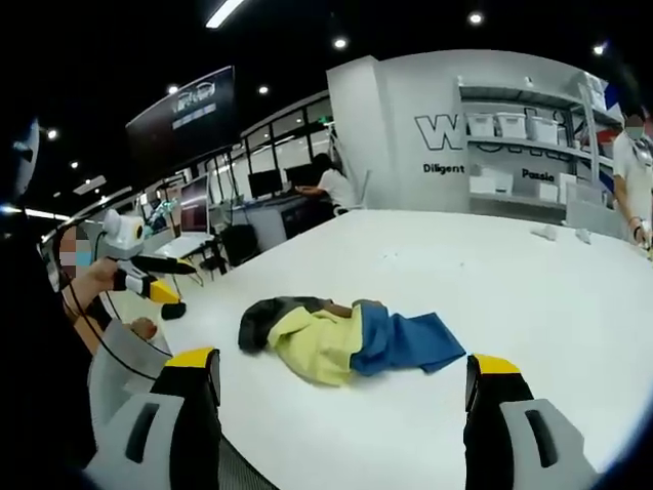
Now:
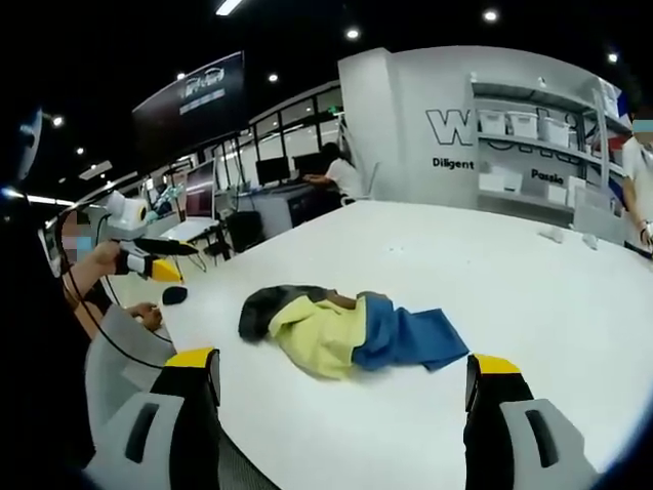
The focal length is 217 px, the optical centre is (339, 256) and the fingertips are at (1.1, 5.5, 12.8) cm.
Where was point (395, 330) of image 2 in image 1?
[391, 335]
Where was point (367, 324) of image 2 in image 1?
[363, 331]
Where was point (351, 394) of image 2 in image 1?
[349, 399]
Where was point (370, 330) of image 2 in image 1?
[366, 337]
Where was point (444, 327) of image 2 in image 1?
[439, 330]
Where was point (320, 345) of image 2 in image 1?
[318, 353]
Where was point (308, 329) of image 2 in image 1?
[305, 338]
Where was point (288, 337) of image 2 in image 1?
[287, 347]
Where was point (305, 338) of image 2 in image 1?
[304, 347]
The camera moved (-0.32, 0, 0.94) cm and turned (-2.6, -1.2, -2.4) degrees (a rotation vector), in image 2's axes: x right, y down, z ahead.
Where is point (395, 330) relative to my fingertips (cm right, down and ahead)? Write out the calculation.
In image 1: (391, 335)
Lens distortion: small
With the camera's turn undone = (391, 335) rotated by (2.6, 1.2, 2.4) degrees = (392, 327)
Parallax in x = 392 - 395 = -3 px, too small to triangulate
Depth ≈ 30.2 cm
Right of the camera ≈ 8.4 cm
Down from the camera ≈ 11.0 cm
From the fingertips = (right, down, depth) - fingertips = (8.4, 11.0, 30.2) - (1.1, 5.5, 12.8) = (7.3, 5.5, 17.4) cm
Between the fingers? no
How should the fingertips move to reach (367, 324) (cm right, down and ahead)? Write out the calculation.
In image 1: (363, 331)
Lens distortion: small
With the camera's turn undone = (363, 331) rotated by (2.6, 1.2, 2.4) degrees = (364, 321)
Parallax in x = 364 - 367 = -3 px, too small to triangulate
Depth ≈ 28.7 cm
Right of the camera ≈ 3.9 cm
Down from the camera ≈ 9.4 cm
From the fingertips = (right, down, depth) - fingertips = (3.9, 9.4, 28.7) - (1.1, 5.5, 12.8) = (2.8, 3.9, 15.9) cm
Between the fingers? no
